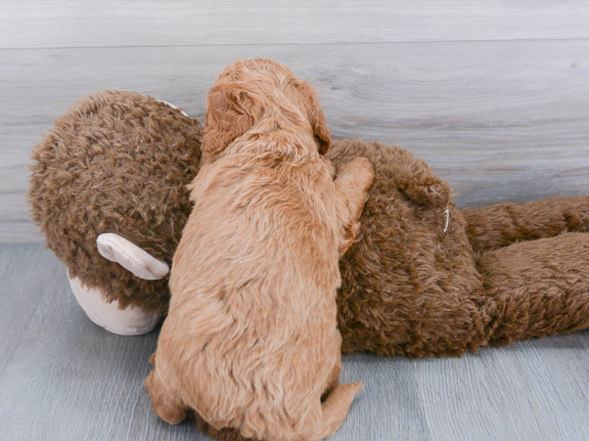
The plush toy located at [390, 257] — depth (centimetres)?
About 61.2 centimetres.
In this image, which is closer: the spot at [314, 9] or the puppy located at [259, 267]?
Looks like the puppy located at [259, 267].
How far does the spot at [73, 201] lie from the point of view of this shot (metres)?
0.602 metres, roughly.
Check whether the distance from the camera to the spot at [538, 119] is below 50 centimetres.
nope
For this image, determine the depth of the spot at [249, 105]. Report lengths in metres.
That's 0.566 metres.
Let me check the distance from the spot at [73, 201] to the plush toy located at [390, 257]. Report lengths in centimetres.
That's roughly 25.2 centimetres.
